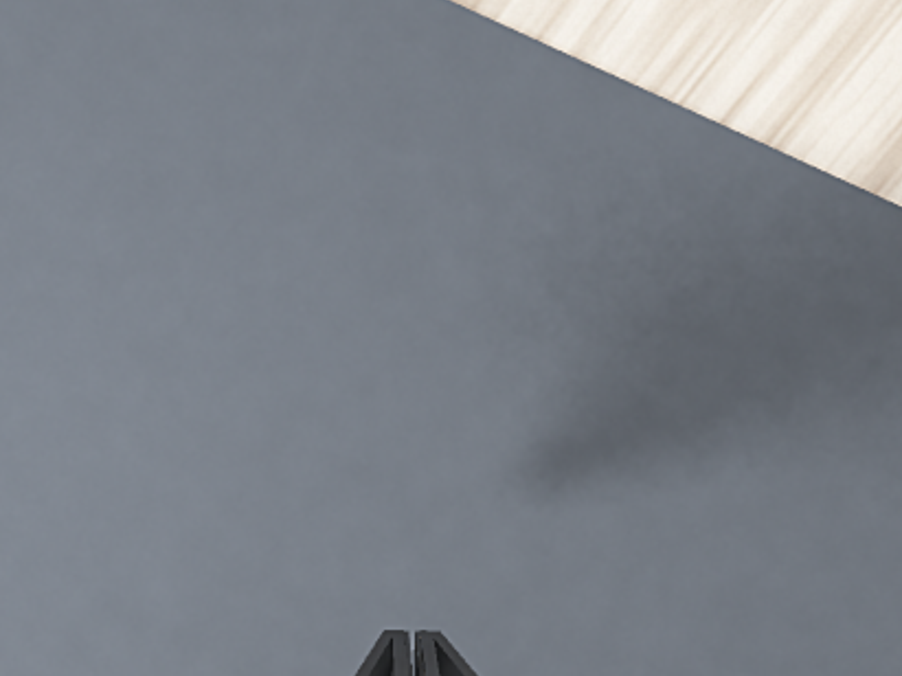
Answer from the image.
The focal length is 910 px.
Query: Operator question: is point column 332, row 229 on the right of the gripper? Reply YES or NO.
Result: NO
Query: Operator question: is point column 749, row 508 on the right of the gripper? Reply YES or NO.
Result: YES
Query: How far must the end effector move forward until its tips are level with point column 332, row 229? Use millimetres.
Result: 48 mm
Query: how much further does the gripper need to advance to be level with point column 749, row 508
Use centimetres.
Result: 5.5 cm
